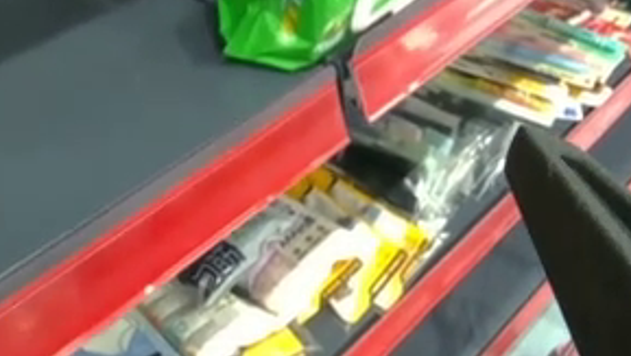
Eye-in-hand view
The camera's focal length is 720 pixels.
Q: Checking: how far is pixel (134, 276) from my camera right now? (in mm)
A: ~333 mm
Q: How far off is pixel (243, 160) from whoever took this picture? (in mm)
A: ~376 mm
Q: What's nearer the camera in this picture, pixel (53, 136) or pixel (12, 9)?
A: pixel (53, 136)
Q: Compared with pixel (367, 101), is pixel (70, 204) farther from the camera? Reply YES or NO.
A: NO
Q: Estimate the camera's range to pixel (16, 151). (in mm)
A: ~344 mm
